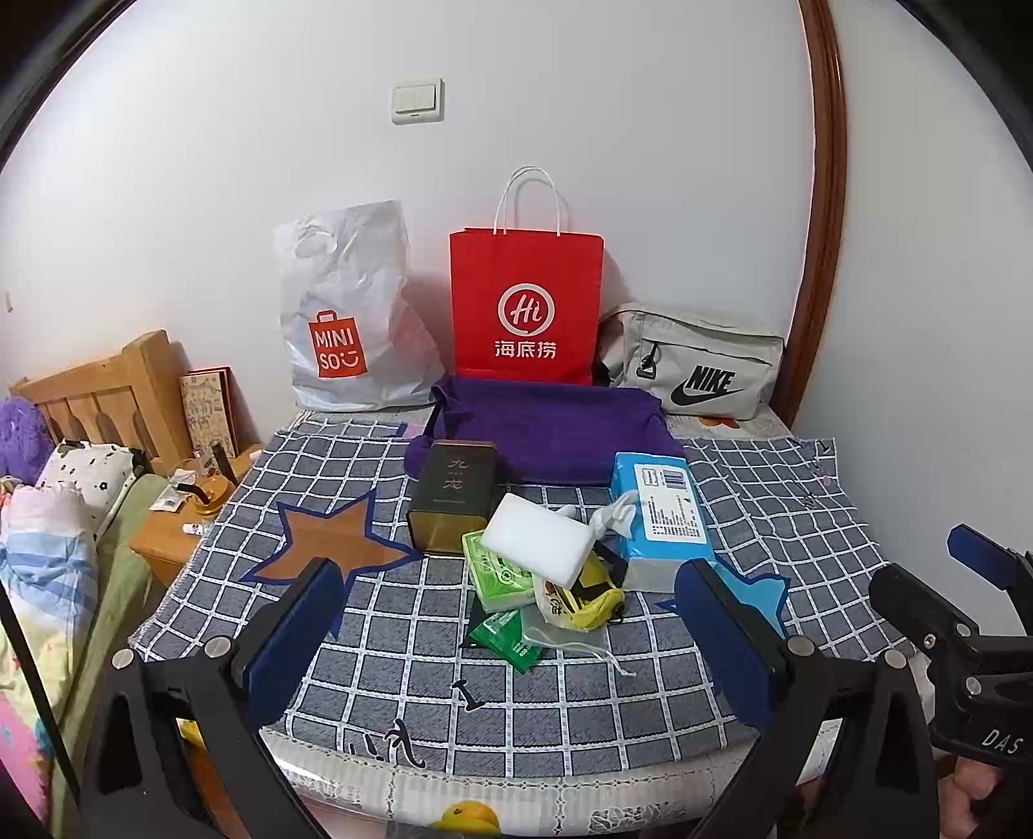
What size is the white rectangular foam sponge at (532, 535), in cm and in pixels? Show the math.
True span ≈ 8.1 cm
Edges: (492, 516), (584, 561)
Apparent span = √((584 - 492)² + (561 - 516)²) = 102 px
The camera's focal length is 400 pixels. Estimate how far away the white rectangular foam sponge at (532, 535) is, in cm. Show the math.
Distance from the camera = focal length · true span / apparent span = 400 · 8.1 / 102 = 31.8 cm
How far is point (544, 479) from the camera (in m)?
0.48
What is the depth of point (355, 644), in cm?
30.0
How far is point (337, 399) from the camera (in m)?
0.59
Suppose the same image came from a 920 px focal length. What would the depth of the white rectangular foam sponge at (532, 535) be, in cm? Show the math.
Distance from the camera = focal length · true span / apparent span = 920 · 8.1 / 102 = 73.1 cm
